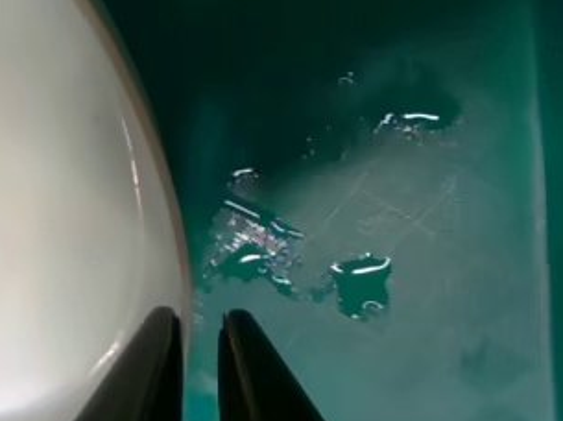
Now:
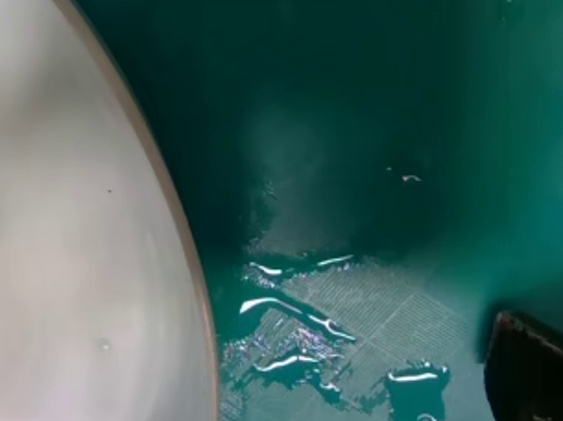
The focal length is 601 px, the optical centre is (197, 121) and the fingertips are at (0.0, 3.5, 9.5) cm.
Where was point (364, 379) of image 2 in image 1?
[313, 271]
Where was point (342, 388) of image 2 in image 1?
[293, 281]
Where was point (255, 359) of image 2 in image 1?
[213, 255]
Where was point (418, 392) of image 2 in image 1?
[363, 282]
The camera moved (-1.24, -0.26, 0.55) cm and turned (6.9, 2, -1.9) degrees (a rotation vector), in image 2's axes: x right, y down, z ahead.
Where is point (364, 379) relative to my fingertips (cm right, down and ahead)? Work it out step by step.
In image 1: (313, 271)
Lens distortion: small
With the camera's turn undone = (313, 271) rotated by (-6.9, -2, 1.9) degrees = (289, 353)
Parallax in x = 289 − 364 = -75 px
Pixels from centre = 289 − 197 = 92 px
Depth = (focal length × move right − pixels from centre × move ahead) / parallax = (601 × (-1.24) − 92 × 0.55) / (-75) = (-745.24 − 50.6) / (-75) = -795.84 / (-75) = 10.6 cm
Right of the camera = (x − centre x) × depth / focal length = (364 − 197) × 10.6 / 601 = 2.9 cm
Down from the camera = (y − centre y) × depth / focal length = (379 − 121) × 10.6 / 601 = 4.6 cm
From the fingertips = (right, down, depth) − fingertips = (2.9, 4.6, 10.6) − (0.0, 3.5, 9.5) = (2.9, 1.1, 1.1) cm
Between the fingers? maybe
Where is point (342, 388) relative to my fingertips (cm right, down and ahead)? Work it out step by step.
In image 1: (293, 281)
Lens distortion: small
With the camera's turn undone = (293, 281) rotated by (-6.9, -2, 1.9) degrees = (268, 363)
Parallax in x = 268 − 342 = -74 px
Pixels from centre = 268 − 197 = 71 px
Depth = (focal length × move right − pixels from centre × move ahead) / parallax = (601 × (-1.24) − 71 × 0.55) / (-74) = (-745.24 − 39.05) / (-74) = -784.29 / (-74) = 10.6 cm
Right of the camera = (x − centre x) × depth / focal length = (342 − 197) × 10.6 / 601 = 2.6 cm
Down from the camera = (y − centre y) × depth / focal length = (388 − 121) × 10.6 / 601 = 4.7 cm
From the fingertips = (right, down, depth) − fingertips = (2.6, 4.7, 10.6) − (0.0, 3.5, 9.5) = (2.6, 1.2, 1.1) cm
Between the fingers? maybe
